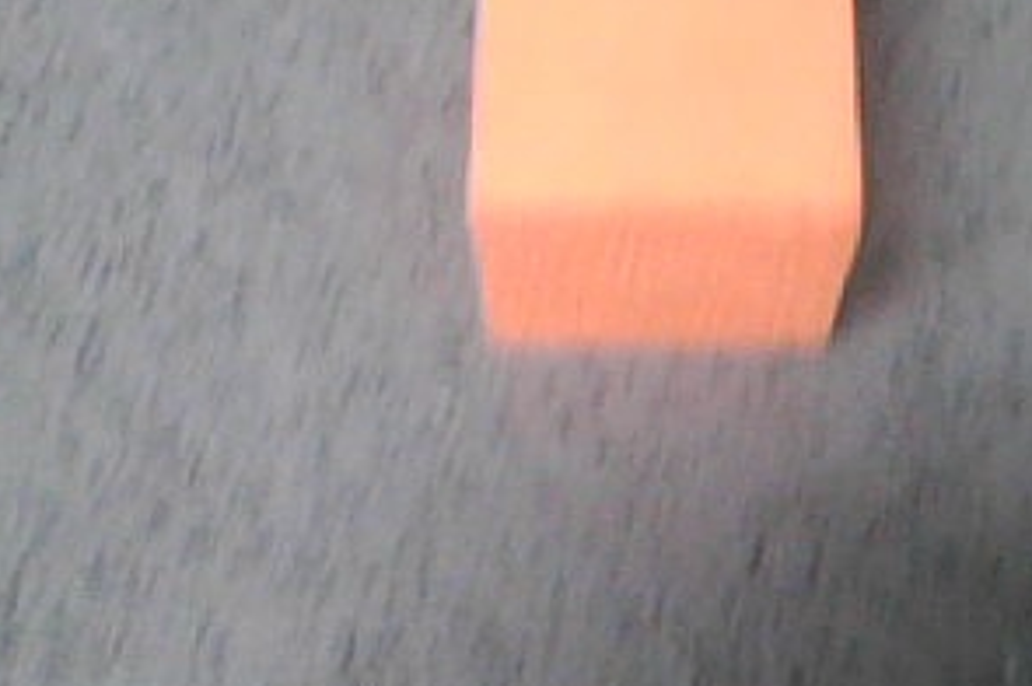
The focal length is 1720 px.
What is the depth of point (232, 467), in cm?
30.4
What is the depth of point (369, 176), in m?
0.328
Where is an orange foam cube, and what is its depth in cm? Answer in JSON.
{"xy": [669, 134], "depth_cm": 26.2}
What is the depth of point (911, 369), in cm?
30.4
